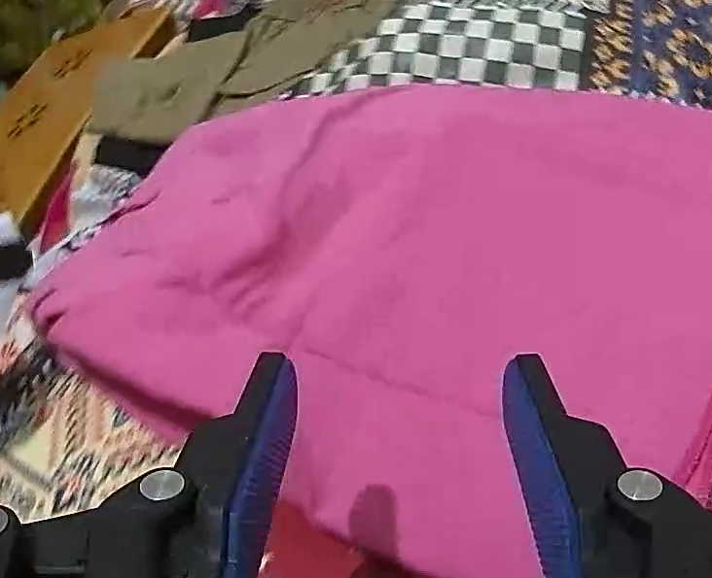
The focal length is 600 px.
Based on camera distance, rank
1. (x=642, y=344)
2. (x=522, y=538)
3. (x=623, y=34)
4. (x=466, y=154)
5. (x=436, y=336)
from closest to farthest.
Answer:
(x=522, y=538) < (x=642, y=344) < (x=436, y=336) < (x=466, y=154) < (x=623, y=34)

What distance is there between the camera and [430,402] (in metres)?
0.19

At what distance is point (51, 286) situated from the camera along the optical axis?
0.922 ft

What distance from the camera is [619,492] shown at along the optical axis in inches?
2.97

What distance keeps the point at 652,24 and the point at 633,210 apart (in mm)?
190

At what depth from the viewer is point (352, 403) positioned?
0.19 meters

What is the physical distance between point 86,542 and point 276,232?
0.19m

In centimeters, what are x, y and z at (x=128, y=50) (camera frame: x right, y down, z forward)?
(-33.8, -34.0, 78.6)

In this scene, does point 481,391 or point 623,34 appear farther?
point 623,34

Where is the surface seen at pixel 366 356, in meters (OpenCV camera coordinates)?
(0.003, 0.023, 0.203)

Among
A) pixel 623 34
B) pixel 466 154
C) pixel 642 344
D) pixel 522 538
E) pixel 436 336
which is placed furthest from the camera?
pixel 623 34

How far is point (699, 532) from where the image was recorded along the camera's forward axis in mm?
65

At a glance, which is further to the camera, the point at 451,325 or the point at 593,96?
the point at 593,96

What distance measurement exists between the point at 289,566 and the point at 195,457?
0.08 metres

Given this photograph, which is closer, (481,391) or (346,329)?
(481,391)

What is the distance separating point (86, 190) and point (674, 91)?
490 mm

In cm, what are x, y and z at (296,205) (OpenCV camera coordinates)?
(-2.6, -3.6, 26.3)

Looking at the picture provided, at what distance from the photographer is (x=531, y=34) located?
0.33m

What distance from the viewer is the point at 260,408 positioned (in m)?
0.10

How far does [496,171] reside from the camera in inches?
9.49

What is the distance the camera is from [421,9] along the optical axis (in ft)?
1.19

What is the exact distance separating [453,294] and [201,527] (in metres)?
0.15

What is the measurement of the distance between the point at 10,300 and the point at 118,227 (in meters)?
0.27
